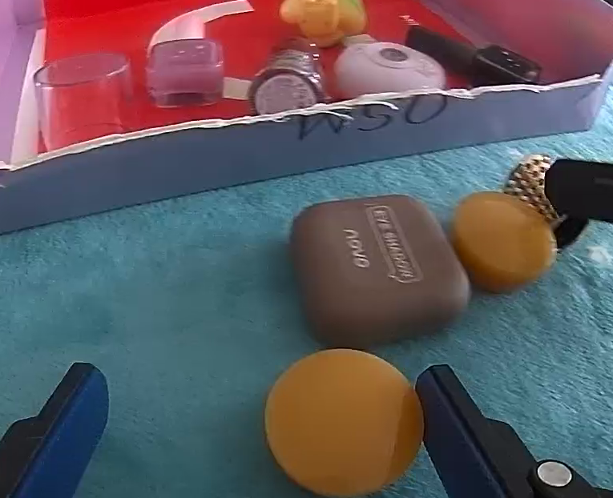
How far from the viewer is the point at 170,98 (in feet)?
0.67

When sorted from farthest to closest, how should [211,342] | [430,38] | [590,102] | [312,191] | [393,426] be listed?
[430,38], [590,102], [312,191], [211,342], [393,426]

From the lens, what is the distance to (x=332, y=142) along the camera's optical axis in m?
0.17

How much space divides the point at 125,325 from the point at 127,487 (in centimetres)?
4.9

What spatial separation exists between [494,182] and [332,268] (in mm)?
99

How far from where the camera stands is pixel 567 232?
165mm

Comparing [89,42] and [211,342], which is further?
[89,42]

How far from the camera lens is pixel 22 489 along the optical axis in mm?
63

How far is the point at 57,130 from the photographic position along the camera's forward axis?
16.2 centimetres

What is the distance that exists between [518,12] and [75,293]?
286 millimetres

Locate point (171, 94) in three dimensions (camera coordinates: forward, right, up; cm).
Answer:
(20.4, -5.8, 6.8)

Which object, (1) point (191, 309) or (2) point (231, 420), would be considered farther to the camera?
(1) point (191, 309)

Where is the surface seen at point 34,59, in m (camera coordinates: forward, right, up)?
(0.240, -0.155, 0.111)

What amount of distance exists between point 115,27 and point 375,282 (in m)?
0.24

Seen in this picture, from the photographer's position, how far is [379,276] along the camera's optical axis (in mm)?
135

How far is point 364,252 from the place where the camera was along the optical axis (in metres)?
0.14

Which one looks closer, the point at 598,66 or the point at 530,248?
the point at 530,248

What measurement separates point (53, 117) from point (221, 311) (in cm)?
9.6

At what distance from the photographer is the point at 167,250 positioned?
0.16m

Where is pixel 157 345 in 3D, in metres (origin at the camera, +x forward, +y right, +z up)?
(0.133, -0.042, -0.027)

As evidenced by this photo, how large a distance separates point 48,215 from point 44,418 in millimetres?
92

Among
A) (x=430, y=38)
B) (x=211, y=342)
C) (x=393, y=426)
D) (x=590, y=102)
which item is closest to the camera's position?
(x=393, y=426)

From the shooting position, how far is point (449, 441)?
3.61 inches
